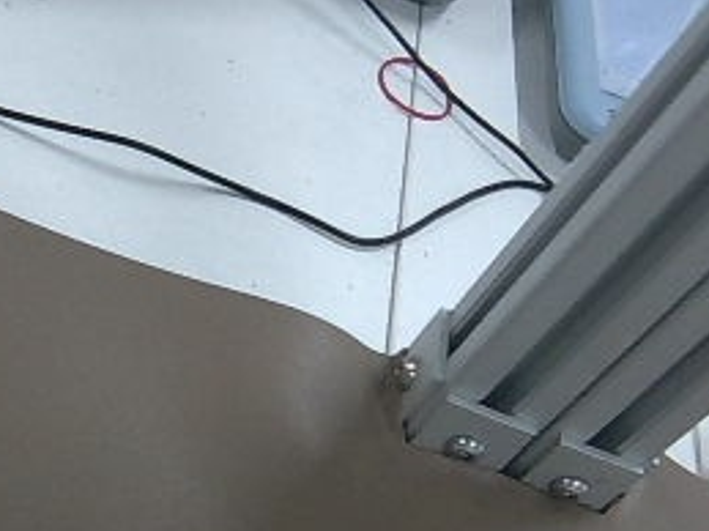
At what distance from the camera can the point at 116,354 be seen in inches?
12.83

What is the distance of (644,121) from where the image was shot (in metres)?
0.292

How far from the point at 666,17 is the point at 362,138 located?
238mm

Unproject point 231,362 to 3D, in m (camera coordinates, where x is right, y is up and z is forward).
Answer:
(-0.033, -0.026, 0.341)

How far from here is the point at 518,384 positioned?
1.093ft

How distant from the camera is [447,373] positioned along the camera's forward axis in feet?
1.108

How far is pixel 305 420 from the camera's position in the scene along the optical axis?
1.116 ft

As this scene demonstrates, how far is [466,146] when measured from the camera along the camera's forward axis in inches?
25.24

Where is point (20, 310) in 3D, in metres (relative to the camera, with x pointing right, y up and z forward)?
(-0.086, -0.011, 0.321)

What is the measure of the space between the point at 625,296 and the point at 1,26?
34.4 cm

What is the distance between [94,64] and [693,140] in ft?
1.135

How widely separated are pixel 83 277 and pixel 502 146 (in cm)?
35.4

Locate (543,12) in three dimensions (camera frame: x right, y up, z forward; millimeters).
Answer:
(104, 140, 744)

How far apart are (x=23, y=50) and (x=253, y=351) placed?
0.259m

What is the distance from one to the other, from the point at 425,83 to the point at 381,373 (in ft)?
1.053

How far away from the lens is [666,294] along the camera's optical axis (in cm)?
30.3

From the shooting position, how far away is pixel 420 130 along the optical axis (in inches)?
24.91

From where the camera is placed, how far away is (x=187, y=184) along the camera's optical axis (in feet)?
1.773
